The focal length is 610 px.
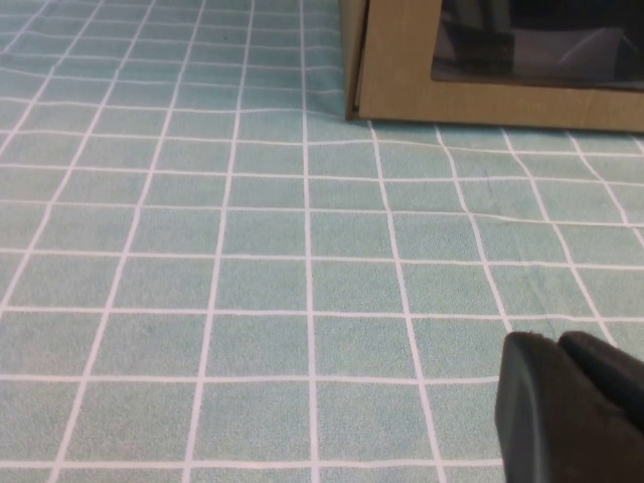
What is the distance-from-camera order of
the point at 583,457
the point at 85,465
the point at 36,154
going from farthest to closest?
the point at 36,154 → the point at 85,465 → the point at 583,457

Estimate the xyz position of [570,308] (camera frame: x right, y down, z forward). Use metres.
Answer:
(0.120, 0.030, 0.302)

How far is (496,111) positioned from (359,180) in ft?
0.381

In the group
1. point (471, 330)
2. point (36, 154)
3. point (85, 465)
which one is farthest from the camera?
point (36, 154)

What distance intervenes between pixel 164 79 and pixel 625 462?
17.73 inches

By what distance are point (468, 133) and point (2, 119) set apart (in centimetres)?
31.6

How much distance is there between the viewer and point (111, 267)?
0.305m

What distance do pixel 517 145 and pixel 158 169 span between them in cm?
24.0

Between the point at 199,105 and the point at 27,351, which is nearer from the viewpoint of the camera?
the point at 27,351

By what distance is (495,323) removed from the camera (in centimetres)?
29.1

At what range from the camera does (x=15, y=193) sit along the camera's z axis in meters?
0.349

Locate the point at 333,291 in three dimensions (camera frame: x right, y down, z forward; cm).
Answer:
(0.5, 2.1, 30.1)

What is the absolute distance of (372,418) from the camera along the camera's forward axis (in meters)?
0.246

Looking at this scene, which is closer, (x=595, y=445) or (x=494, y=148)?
(x=595, y=445)

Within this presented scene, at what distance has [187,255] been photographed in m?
0.315

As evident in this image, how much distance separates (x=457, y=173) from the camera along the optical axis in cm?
38.9

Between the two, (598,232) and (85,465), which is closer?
(85,465)

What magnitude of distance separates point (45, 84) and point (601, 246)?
1.292ft

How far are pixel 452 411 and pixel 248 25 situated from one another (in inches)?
16.83

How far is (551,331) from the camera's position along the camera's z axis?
0.289 meters

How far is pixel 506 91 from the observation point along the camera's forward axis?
1.351 feet

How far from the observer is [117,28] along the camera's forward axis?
540 mm

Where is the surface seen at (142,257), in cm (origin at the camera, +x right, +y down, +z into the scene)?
(-9.2, 0.5, 31.3)
